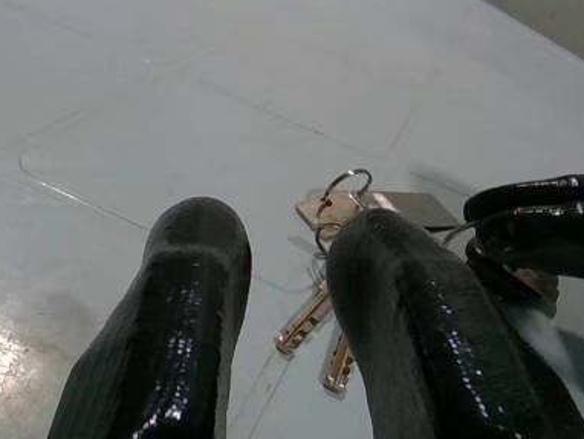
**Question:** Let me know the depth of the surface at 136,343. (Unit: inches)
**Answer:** 2.5 in from the camera.

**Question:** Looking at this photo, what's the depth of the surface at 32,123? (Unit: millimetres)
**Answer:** That's 213 mm.

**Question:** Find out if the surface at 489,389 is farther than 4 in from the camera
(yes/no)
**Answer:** no

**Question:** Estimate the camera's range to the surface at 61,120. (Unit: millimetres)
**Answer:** The camera is 220 mm from the surface at 61,120.

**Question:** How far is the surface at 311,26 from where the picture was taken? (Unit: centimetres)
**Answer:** It's roughly 40.6 cm from the lens.

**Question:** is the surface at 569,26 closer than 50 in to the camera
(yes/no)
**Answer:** yes

